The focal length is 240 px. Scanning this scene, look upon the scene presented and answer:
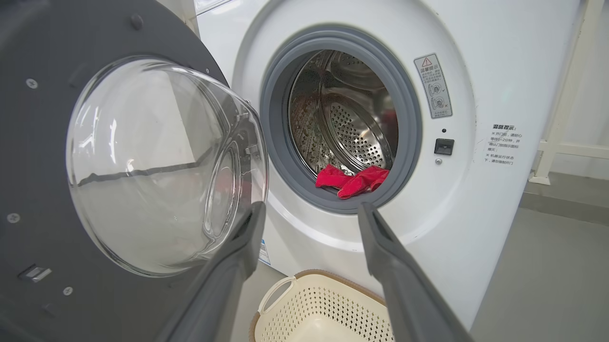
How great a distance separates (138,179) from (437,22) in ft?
1.224

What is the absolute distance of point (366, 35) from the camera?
326 mm

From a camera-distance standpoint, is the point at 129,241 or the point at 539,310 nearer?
the point at 129,241

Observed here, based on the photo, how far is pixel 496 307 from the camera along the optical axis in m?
0.540

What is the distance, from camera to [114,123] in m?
0.220

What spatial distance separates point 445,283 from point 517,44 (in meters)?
0.350

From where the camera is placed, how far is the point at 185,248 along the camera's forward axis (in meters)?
0.298

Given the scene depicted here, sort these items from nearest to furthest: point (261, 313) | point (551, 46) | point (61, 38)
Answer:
1. point (61, 38)
2. point (551, 46)
3. point (261, 313)

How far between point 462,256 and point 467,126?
0.639 ft

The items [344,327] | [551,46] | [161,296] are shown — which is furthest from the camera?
[344,327]

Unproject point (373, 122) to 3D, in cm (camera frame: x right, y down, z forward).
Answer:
(21.3, -14.4, 71.8)

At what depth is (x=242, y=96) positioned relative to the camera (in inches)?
20.47

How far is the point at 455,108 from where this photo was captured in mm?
297

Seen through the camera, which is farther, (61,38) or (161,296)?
(161,296)

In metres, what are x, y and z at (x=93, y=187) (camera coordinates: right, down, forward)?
(-0.188, 0.016, 0.202)

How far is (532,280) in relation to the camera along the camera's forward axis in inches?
23.18

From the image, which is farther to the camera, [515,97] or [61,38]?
[515,97]

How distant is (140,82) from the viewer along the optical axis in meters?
0.247

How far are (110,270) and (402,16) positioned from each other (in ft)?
1.414

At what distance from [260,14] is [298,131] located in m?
0.280

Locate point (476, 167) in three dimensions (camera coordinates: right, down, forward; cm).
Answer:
(21.8, -0.3, 29.1)

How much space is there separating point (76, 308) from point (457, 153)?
1.452ft

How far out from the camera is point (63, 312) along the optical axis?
17.5 centimetres
